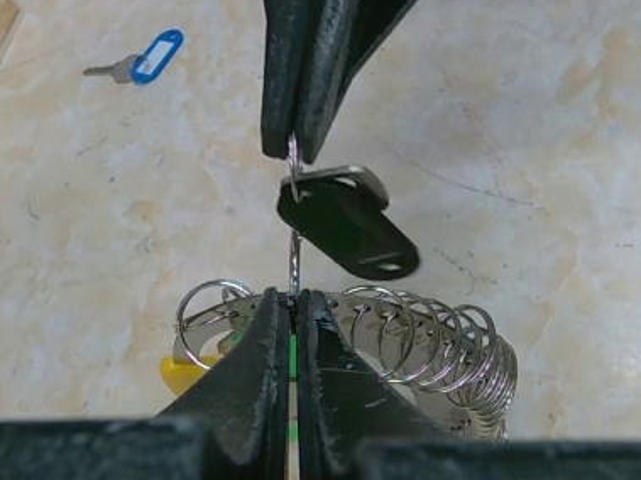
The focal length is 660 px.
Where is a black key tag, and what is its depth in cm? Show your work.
Location: (339, 215)
Edges: (326, 255), (381, 184)
Apparent size = √((381 - 326)² + (255 - 184)²) = 90 px
Actual size ≈ 2.1 cm
Depth = focal length × actual size / apparent size = 660 × 2.1 / 90 = 15.4 cm
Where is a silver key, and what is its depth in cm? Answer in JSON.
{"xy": [120, 71], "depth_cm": 45.5}
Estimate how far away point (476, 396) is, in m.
0.182
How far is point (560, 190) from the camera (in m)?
0.285
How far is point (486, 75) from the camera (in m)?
0.334
